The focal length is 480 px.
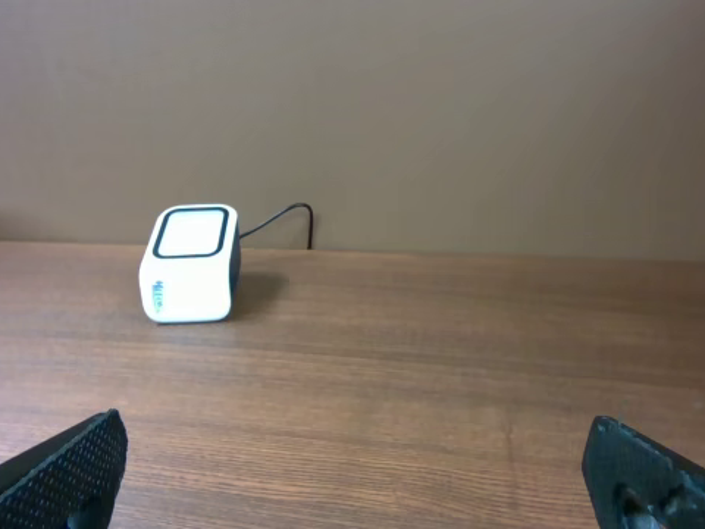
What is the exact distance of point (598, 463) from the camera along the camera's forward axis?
9.0 centimetres

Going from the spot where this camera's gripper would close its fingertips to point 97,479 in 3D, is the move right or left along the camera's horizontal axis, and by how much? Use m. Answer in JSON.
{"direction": "left", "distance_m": 0.046}

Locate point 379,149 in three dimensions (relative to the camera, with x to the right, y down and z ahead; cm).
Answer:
(3.3, -14.0, 57.7)

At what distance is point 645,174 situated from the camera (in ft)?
1.804

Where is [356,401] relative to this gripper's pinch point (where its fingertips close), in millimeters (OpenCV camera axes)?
(3, 73, 280)

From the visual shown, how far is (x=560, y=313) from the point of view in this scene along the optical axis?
1.597 feet

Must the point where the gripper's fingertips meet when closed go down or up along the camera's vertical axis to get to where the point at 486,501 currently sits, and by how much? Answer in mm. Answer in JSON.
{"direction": "down", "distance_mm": 112}

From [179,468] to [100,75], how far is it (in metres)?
0.491

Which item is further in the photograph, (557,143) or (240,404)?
(557,143)

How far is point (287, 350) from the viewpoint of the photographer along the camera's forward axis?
438 millimetres

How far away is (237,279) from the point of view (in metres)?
0.517

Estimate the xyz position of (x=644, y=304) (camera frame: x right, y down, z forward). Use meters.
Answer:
(0.308, 0.043, 0.499)

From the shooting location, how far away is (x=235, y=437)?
34.4cm

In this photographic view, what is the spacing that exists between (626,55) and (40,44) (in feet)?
2.213

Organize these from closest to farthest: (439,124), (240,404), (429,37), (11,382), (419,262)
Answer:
(240,404)
(11,382)
(429,37)
(439,124)
(419,262)

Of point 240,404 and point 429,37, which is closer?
point 240,404

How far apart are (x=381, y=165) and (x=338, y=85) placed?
0.105 meters

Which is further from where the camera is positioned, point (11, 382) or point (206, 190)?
point (206, 190)

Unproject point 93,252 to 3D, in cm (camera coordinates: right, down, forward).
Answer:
(-35.8, -1.7, 65.8)

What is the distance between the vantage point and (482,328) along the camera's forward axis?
46.4 cm

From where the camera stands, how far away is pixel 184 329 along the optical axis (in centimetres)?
47.4

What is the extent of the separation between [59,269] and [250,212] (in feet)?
0.833

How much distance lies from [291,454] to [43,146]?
56.0cm

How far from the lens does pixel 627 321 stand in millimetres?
470

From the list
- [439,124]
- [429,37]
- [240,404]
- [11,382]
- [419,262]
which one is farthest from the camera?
[419,262]

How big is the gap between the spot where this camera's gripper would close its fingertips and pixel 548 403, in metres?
0.322

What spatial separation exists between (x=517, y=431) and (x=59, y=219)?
664 mm
